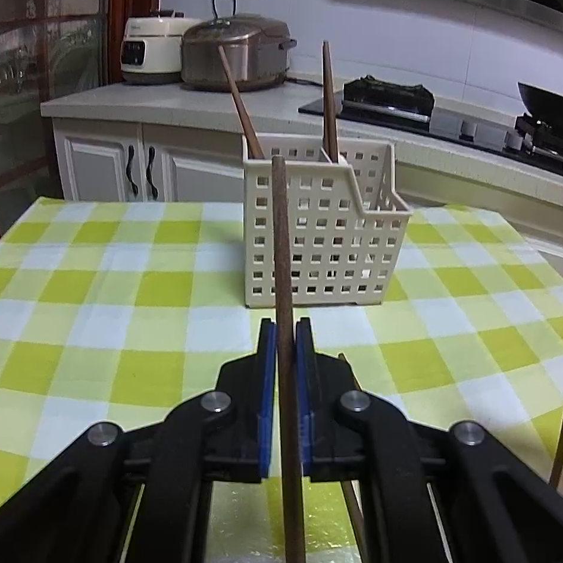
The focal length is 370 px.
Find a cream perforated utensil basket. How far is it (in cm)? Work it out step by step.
Position in the image: (348, 212)
Edge pixels: (244, 221), (409, 217)
Size in the image = sqrt((409 - 244)**2 + (221 - 217)**2) = 165 px
Physical size ~ 14.3 cm
Depth = focal length * physical size / size in the image = 370 * 14.3 / 165 = 32.1 cm
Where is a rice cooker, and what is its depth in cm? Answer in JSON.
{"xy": [153, 40], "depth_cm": 93.9}
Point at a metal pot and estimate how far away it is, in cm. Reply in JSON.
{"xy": [256, 43], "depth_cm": 85.0}
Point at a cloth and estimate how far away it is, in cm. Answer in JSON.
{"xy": [97, 312], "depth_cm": 32.1}
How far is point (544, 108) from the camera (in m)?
0.667
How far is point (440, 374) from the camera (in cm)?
28.9
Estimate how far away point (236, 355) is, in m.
0.297
